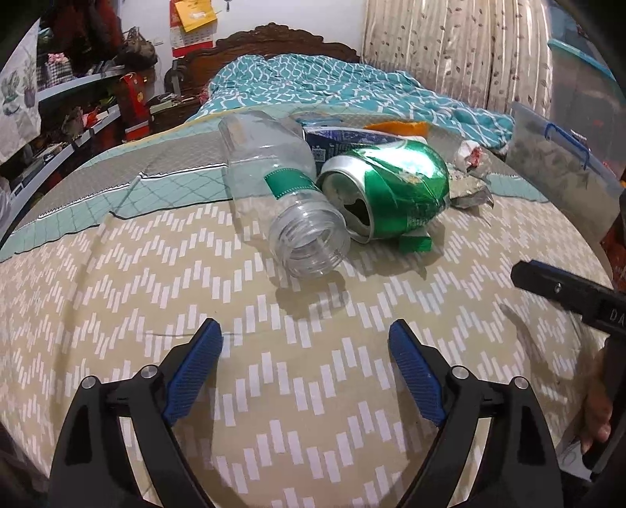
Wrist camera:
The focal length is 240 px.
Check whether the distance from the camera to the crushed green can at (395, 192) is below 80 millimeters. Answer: no
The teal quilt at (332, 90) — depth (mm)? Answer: 950 millimeters.
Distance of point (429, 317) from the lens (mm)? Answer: Point (429, 317) sits about 130 millimeters away.
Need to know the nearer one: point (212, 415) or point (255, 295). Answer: Point (212, 415), I think.
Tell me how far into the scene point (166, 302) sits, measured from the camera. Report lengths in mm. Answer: I'd estimate 131 millimeters.
